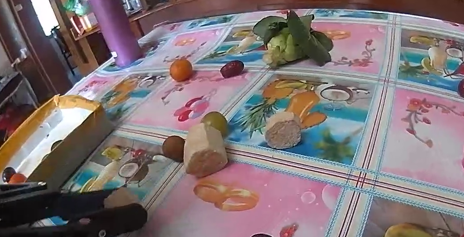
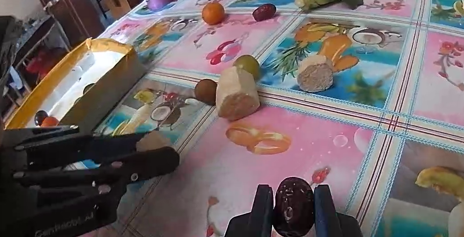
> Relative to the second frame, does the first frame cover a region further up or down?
Up.
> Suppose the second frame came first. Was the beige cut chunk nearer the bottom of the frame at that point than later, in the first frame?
No.
